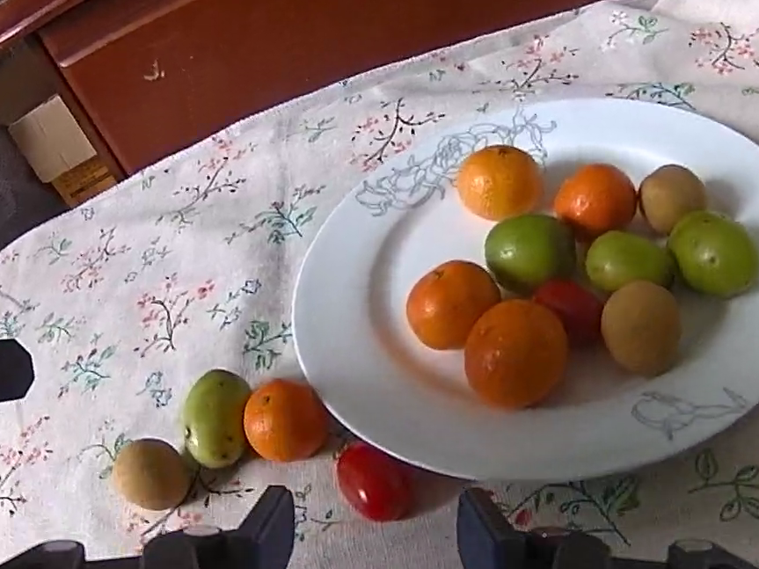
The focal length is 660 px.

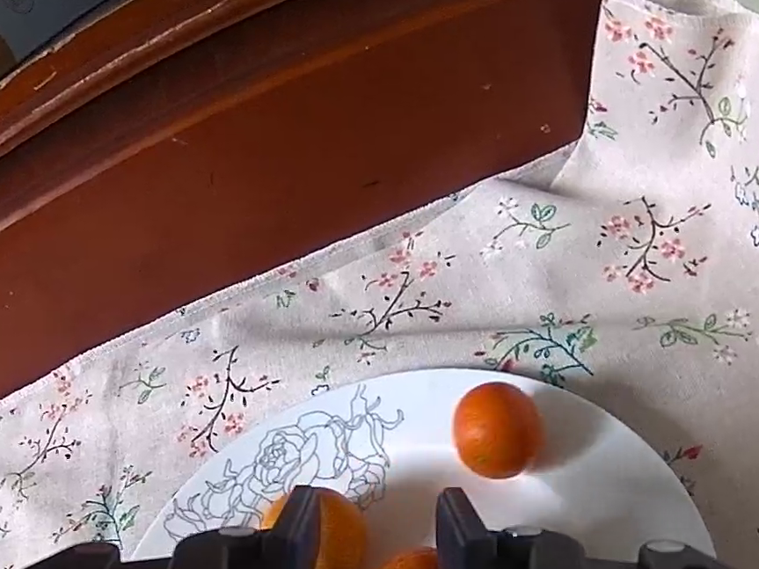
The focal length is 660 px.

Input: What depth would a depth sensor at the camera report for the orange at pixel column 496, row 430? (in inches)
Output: Measured from the camera, the orange at pixel column 496, row 430 is 7.4 inches away.
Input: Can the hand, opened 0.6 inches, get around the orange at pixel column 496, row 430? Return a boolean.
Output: false
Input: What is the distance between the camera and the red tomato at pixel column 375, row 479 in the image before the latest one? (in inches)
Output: Looking through the camera, the red tomato at pixel column 375, row 479 in the image before the latest one is about 7.5 inches away.
